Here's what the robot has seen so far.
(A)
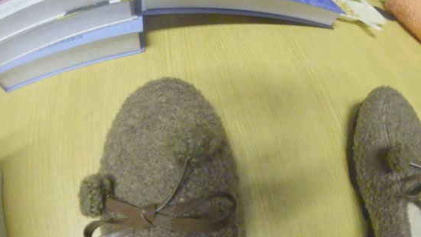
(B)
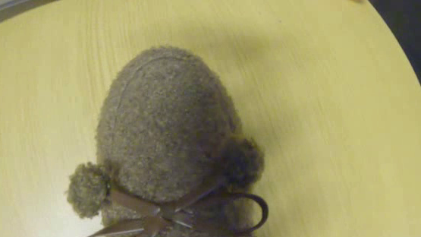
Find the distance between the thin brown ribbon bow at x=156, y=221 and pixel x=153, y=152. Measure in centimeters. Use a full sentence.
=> The distance from the thin brown ribbon bow at x=156, y=221 to pixel x=153, y=152 is 3 centimeters.
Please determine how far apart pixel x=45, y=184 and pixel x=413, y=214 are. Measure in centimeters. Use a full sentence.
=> Pixel x=413, y=214 lies at a distance from pixel x=45, y=184 of about 40 centimeters.
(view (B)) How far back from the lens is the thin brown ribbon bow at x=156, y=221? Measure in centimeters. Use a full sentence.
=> Relative to the camera, the thin brown ribbon bow at x=156, y=221 sits at a depth of 9 centimeters.
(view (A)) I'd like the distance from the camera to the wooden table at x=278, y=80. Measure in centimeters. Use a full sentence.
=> The distance from the camera to the wooden table at x=278, y=80 is 24 centimeters.
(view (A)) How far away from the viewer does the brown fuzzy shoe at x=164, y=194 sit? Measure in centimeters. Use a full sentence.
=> In camera coordinates, the brown fuzzy shoe at x=164, y=194 has a depth of 11 centimeters.
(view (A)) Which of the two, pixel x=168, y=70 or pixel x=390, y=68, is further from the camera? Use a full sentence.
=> In terms of distance to the camera, between pixel x=168, y=70 and pixel x=390, y=68 the larger belongs to pixel x=390, y=68.
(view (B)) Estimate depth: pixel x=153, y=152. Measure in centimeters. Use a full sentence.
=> From the lens, pixel x=153, y=152 is about 11 centimeters away.
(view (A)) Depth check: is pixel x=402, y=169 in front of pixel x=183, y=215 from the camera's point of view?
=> no
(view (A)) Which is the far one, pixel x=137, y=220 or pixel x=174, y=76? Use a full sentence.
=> For pixel x=137, y=220 versus pixel x=174, y=76, the deeper object is pixel x=174, y=76.
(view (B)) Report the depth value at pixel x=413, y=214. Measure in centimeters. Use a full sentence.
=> From the lens, pixel x=413, y=214 is about 22 centimeters away.
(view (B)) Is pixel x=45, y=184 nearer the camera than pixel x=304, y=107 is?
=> yes
